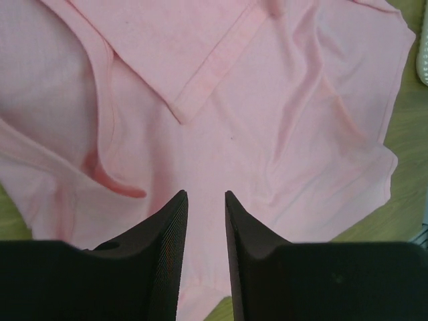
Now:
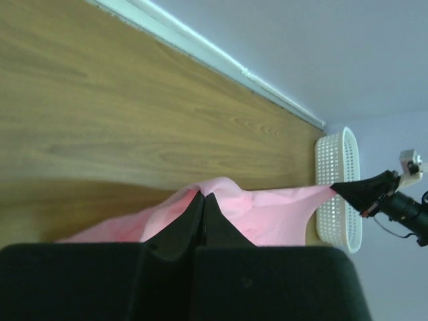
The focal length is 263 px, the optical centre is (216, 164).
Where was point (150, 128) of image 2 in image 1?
out of view
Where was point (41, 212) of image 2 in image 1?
out of view
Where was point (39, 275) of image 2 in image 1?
on the gripper
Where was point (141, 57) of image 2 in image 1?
out of view
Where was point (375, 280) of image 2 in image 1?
out of view
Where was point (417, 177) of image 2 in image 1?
out of view
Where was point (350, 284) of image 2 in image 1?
on the gripper
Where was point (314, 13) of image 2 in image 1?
out of view
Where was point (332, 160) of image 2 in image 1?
out of view
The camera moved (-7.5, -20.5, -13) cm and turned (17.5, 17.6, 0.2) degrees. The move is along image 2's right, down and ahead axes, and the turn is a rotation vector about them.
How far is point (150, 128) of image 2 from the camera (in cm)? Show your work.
In image 1: out of view, so can't triangulate
Depth by eye ≈ 29.5 cm
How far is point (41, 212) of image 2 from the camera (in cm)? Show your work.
In image 1: out of view, so can't triangulate
Depth by eye ≈ 20.3 cm
